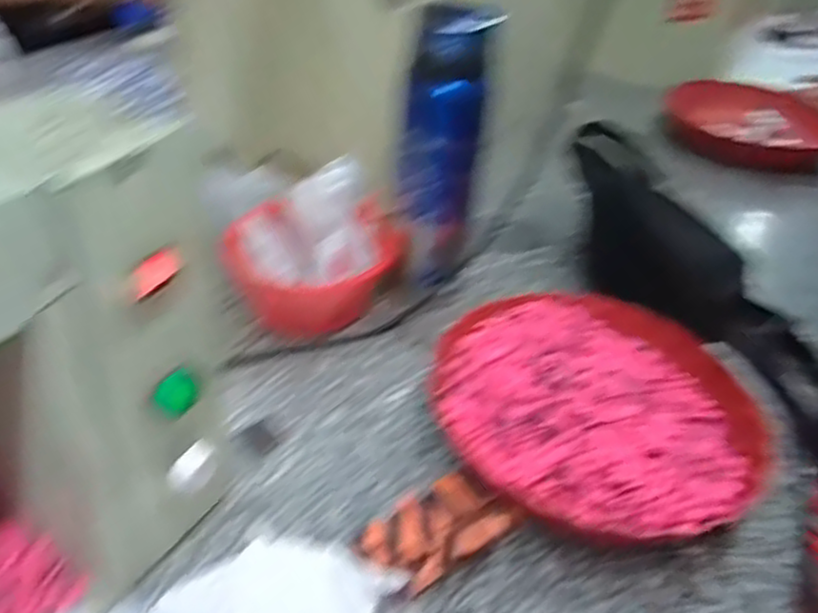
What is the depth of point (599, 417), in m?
0.541
